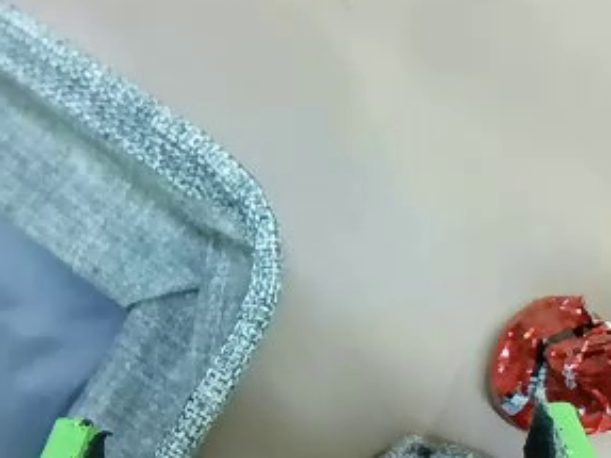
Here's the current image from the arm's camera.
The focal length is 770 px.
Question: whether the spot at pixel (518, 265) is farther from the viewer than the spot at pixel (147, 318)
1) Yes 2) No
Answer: 1

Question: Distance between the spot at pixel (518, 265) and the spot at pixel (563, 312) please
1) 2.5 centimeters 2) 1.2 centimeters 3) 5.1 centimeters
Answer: 1

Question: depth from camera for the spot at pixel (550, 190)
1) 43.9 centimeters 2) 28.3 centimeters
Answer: 2

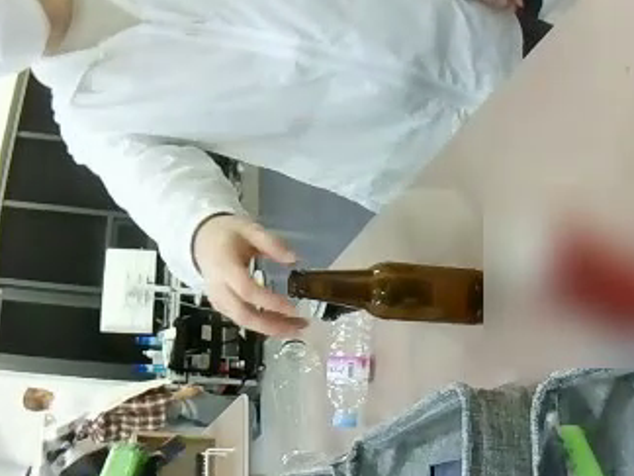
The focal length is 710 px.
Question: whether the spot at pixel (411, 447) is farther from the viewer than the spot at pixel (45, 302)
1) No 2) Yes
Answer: 1

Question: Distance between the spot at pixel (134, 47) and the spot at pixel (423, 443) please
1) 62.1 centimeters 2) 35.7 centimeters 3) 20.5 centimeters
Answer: 1

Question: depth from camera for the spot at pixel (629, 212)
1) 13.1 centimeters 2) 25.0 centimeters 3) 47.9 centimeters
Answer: 3

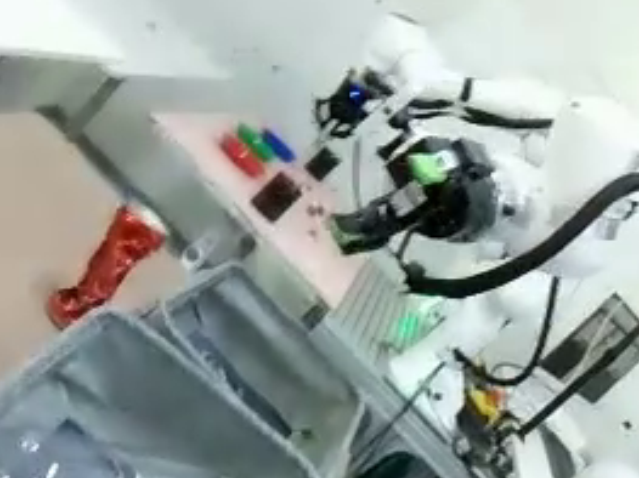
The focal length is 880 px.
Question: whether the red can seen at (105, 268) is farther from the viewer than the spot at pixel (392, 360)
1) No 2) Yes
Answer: 1

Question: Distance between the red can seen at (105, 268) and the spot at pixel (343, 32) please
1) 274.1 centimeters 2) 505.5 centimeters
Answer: 1

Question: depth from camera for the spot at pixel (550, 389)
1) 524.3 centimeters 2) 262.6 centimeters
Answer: 2

